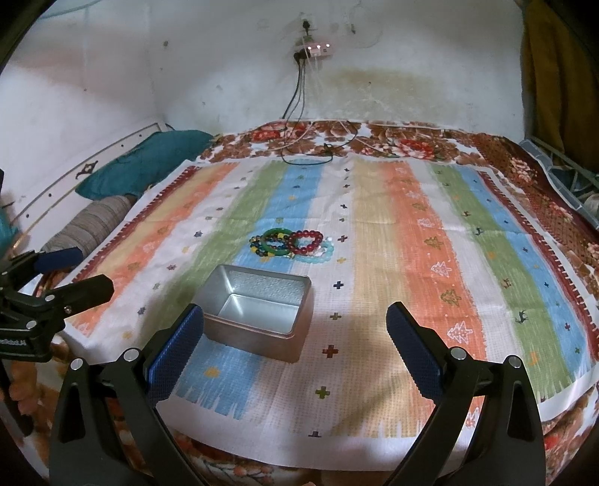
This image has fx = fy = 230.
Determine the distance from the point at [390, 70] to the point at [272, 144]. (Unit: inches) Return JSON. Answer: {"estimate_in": 26.0}
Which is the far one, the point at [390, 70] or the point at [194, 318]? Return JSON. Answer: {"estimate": "point at [390, 70]"}
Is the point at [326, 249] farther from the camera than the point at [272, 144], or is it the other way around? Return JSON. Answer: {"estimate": "point at [272, 144]"}
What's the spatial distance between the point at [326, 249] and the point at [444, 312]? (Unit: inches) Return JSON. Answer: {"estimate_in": 9.3}
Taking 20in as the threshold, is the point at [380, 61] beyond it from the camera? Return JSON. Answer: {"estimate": true}
